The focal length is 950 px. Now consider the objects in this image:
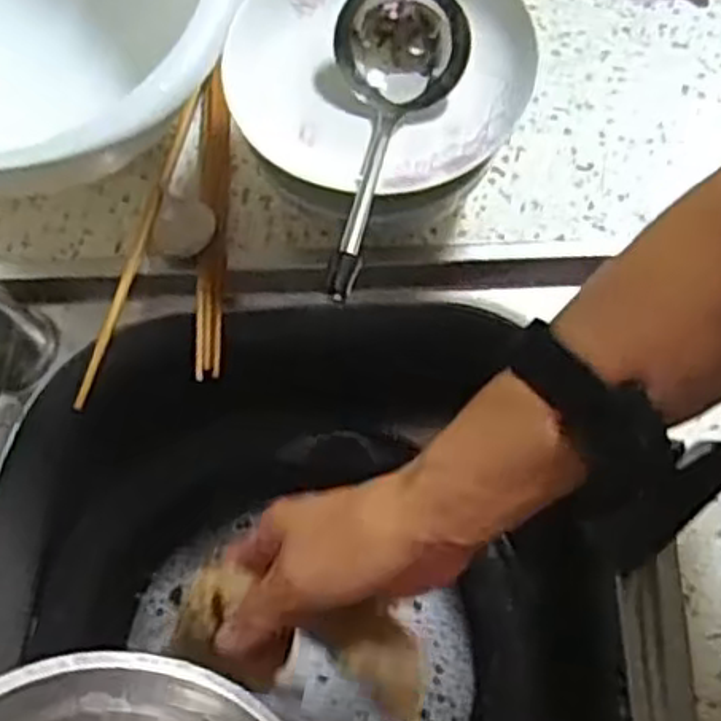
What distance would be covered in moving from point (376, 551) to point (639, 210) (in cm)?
29.2

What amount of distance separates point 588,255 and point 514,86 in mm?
113

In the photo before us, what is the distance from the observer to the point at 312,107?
1.735 feet

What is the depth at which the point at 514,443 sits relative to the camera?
1.246 feet

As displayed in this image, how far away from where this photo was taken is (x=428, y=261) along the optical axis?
0.57 metres

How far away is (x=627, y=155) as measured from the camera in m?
0.58

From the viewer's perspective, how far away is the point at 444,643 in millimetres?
666

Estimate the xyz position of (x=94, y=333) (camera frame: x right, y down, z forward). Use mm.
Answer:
(-165, -17, 605)

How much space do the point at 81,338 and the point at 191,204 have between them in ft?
0.36

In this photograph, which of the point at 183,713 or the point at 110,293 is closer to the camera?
the point at 183,713

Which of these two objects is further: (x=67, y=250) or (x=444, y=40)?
(x=67, y=250)

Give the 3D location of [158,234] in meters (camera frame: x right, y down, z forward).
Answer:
(-0.121, -0.076, 0.579)

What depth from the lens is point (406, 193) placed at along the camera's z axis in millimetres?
482

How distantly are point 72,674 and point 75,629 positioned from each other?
0.29m

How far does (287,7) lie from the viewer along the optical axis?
541 millimetres

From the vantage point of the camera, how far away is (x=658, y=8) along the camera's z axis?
619 mm

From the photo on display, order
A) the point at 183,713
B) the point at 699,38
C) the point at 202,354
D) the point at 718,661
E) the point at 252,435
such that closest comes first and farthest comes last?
the point at 183,713
the point at 718,661
the point at 202,354
the point at 699,38
the point at 252,435

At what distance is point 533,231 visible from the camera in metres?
0.57

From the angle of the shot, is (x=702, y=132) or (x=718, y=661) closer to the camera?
(x=718, y=661)

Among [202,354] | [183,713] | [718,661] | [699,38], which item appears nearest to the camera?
[183,713]

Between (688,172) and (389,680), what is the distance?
1.153 ft

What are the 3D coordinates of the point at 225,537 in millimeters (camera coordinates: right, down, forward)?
(-98, 129, 707)

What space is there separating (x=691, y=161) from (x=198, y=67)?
302 millimetres
